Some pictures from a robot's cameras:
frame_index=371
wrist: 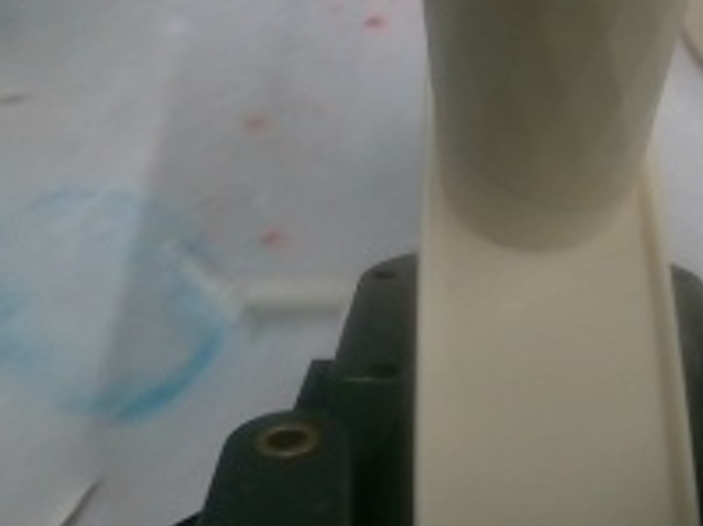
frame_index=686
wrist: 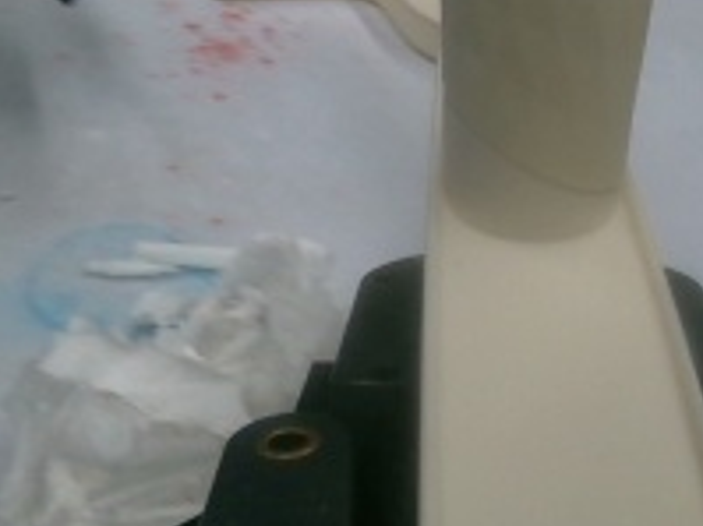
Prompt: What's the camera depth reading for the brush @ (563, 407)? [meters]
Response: Seen from the camera, the brush @ (563, 407) lies at a depth of 0.077 m.

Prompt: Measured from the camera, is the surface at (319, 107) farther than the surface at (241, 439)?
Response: yep

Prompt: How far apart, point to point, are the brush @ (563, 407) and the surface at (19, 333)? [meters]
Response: Measured point to point, the brush @ (563, 407) and the surface at (19, 333) are 0.169 m apart.

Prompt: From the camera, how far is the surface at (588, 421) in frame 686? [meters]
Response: The surface at (588, 421) in frame 686 sits 0.075 m from the camera.

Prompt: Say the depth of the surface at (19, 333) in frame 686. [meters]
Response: The depth of the surface at (19, 333) in frame 686 is 0.208 m.

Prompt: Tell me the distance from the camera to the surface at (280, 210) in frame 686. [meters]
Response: The surface at (280, 210) in frame 686 has a depth from the camera of 0.254 m.

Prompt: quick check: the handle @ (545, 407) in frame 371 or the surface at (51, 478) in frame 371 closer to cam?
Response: Looking at the handle @ (545, 407) in frame 371 and the surface at (51, 478) in frame 371, what sits nearer the lens is the handle @ (545, 407) in frame 371.

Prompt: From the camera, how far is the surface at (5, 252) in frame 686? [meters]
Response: The distance from the camera to the surface at (5, 252) in frame 686 is 0.228 m.

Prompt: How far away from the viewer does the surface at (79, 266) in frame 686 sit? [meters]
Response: The z-distance from the camera to the surface at (79, 266) in frame 686 is 0.227 m.

